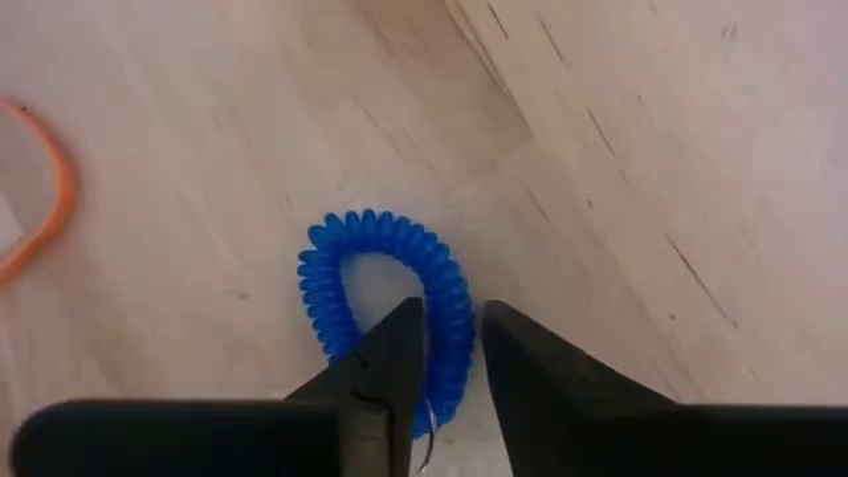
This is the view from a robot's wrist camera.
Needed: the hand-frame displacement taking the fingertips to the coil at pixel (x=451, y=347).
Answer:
Roughly 0.1 inches left, 0.1 inches down and 0.4 inches back.
